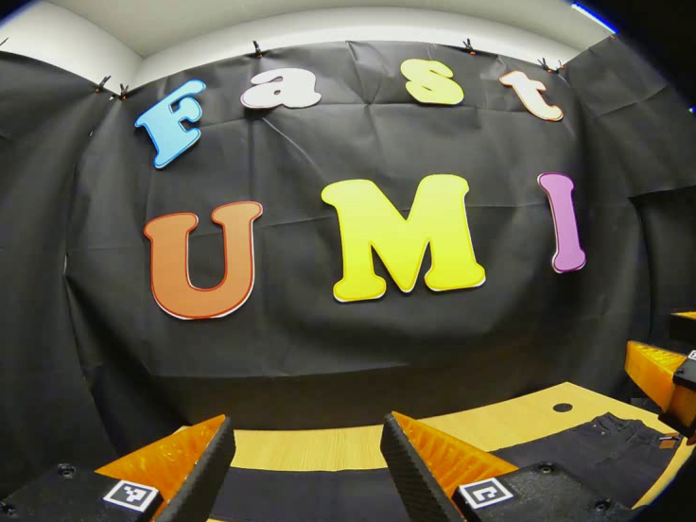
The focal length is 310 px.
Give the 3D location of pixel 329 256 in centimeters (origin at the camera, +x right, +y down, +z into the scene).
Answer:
(-4.2, -1.2, 69.8)

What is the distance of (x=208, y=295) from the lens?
0.668 m

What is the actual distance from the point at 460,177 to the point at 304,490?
874 mm

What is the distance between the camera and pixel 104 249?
64.6cm

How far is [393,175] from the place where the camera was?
0.749m

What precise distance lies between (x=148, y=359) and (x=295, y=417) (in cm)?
42.2

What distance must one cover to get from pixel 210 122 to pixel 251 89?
0.189 meters

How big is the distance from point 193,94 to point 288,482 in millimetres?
1264

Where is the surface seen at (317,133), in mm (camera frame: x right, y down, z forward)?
(-75, -403, 771)

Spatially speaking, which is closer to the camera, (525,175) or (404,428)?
(404,428)

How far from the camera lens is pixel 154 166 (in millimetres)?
749

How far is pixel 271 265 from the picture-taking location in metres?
0.693

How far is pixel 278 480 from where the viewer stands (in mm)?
394

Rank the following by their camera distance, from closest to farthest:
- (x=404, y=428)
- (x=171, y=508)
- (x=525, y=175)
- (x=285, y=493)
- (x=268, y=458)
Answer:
(x=171, y=508) < (x=404, y=428) < (x=285, y=493) < (x=268, y=458) < (x=525, y=175)

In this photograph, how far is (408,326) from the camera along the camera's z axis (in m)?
0.657

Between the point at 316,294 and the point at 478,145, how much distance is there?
68.1 cm

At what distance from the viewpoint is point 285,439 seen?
1.933 feet

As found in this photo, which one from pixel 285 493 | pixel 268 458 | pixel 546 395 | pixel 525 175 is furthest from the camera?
pixel 525 175

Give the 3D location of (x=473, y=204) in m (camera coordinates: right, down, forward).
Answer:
(0.329, -0.173, 0.737)

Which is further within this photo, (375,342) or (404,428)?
(375,342)

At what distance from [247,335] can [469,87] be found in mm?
1138

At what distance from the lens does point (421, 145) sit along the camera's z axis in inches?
30.72
